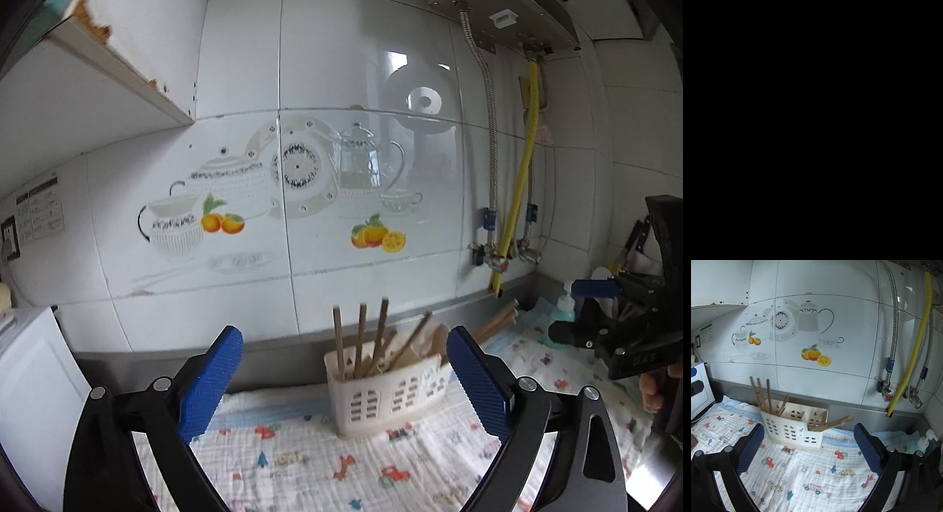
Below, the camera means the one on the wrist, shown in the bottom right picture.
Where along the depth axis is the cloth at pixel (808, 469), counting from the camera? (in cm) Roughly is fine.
29 cm.
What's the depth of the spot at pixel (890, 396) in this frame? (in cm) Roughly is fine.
31 cm.
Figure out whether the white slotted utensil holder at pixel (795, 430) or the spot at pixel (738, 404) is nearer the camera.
The white slotted utensil holder at pixel (795, 430).
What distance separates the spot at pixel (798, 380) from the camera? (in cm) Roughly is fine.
43 cm.
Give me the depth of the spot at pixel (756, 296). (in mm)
305 mm.
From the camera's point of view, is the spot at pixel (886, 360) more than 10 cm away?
Yes.
